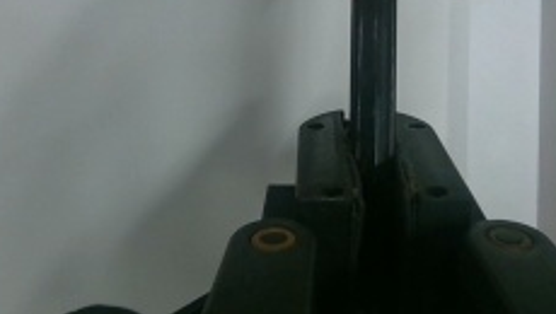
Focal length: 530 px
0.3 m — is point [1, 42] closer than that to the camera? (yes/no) Yes.
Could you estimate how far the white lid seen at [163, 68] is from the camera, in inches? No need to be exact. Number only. 6
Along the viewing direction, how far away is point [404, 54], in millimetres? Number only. 157
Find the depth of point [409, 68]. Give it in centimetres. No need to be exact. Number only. 16
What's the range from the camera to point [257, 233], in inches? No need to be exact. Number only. 3
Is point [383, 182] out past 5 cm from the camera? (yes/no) Yes.
